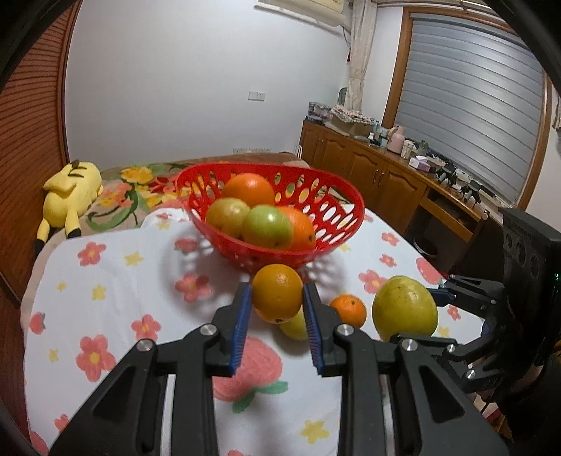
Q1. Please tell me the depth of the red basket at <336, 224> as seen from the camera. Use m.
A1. 0.308 meters

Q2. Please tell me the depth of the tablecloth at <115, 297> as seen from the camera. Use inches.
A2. 7.9 inches

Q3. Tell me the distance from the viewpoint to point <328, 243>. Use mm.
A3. 292 millimeters

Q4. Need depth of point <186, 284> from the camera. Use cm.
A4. 24.6 centimeters

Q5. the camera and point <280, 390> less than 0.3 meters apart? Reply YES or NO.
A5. YES

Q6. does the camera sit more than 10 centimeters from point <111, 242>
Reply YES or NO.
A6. YES

